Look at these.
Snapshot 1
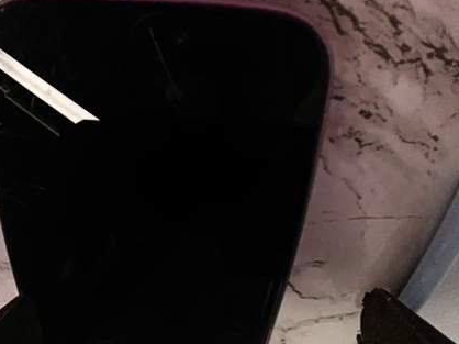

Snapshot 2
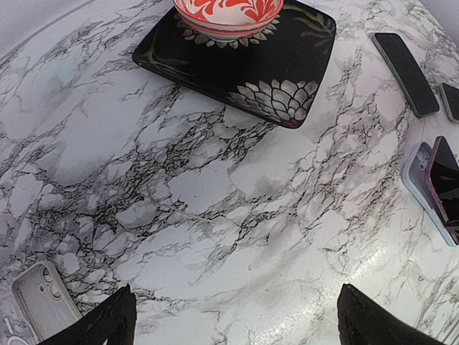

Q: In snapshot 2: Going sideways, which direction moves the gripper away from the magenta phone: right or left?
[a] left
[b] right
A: a
